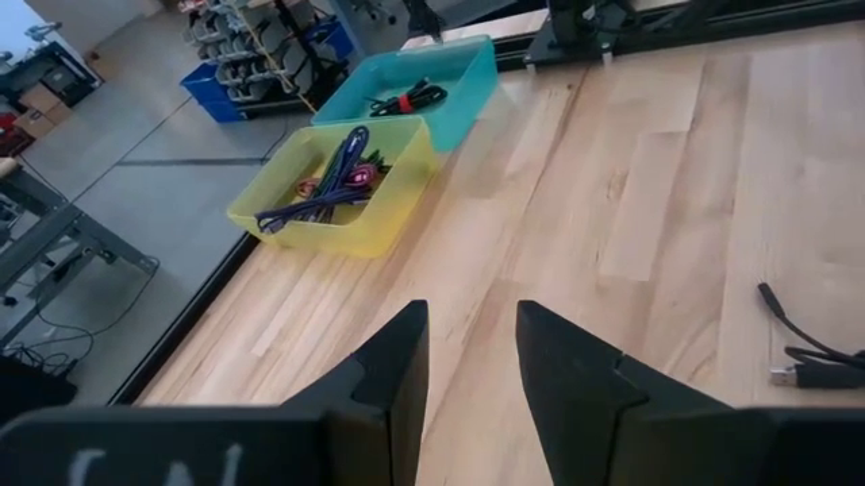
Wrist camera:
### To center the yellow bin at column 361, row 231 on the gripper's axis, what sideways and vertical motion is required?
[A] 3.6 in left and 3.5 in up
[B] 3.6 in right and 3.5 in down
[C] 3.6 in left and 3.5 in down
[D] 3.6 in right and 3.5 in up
[C] 3.6 in left and 3.5 in down

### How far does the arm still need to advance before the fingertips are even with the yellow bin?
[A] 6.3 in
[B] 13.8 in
[B] 13.8 in

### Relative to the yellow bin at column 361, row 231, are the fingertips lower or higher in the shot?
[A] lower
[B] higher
[A] lower

